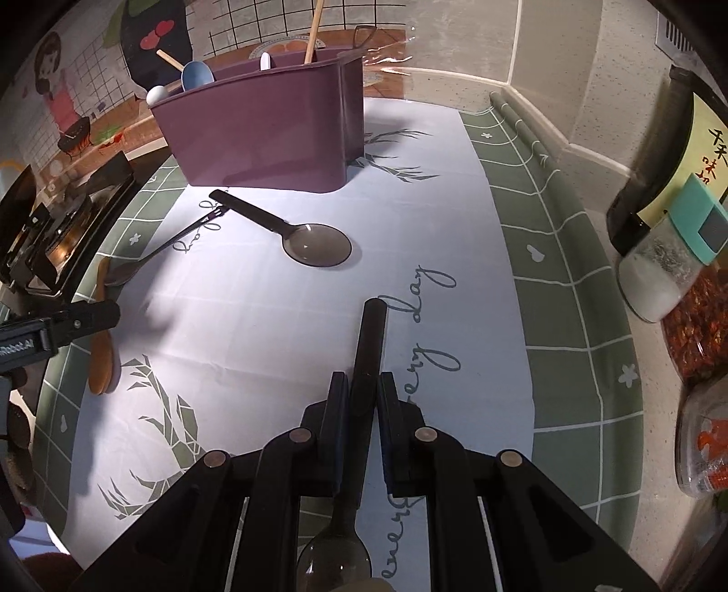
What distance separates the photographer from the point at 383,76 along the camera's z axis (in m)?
0.28

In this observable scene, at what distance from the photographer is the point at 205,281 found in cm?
16.8

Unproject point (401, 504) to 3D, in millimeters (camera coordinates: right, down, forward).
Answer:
(17, 86, 101)

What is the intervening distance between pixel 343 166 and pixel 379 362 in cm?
14.9

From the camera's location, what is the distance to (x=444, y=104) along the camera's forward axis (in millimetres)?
303

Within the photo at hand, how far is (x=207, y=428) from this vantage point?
12.0 cm

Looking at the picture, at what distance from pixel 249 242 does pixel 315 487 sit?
0.17 meters

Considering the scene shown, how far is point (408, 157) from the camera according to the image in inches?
9.00

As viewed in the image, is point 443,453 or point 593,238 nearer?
point 443,453

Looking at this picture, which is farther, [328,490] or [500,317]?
[500,317]

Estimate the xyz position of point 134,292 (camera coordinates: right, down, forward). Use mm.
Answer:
(-182, -13, 167)

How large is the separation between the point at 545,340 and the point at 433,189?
0.14m

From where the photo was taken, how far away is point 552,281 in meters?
0.16

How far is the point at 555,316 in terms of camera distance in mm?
143

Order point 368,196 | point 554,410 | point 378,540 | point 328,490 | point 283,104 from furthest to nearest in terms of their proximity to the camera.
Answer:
point 368,196 > point 283,104 > point 554,410 > point 378,540 > point 328,490

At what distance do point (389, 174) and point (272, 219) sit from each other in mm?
103

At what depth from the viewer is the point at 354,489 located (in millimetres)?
102

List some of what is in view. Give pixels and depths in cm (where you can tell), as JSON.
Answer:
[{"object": "table", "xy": [568, 318], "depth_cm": 14.1}, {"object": "see-through dark spoon", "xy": [301, 236]}]
